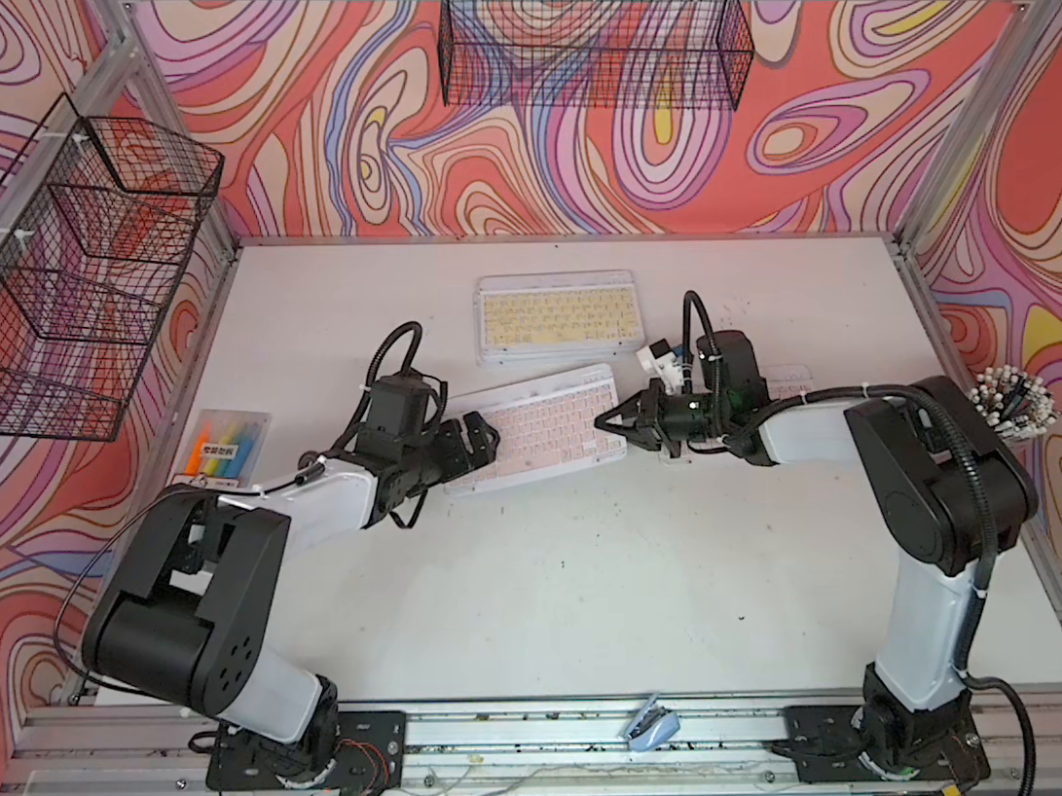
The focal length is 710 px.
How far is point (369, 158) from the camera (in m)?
1.14
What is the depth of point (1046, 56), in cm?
93.8
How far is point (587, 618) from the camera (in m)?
0.85
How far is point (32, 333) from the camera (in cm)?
74.8
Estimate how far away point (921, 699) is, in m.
0.63
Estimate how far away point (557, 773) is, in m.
0.74
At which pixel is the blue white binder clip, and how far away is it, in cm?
(653, 726), 74.9 cm
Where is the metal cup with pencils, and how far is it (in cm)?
(1015, 401), 84.4 cm
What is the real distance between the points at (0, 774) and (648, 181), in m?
1.11
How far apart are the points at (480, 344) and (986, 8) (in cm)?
83.0
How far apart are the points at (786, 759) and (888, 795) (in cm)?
10.7
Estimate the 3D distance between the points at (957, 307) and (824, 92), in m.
0.42
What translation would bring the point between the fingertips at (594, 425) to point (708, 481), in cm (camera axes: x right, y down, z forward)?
15.3, 7.6, 1.3
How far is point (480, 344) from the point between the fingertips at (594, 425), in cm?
22.9
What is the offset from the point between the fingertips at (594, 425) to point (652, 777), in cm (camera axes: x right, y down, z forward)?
4.5, 33.4, -19.4
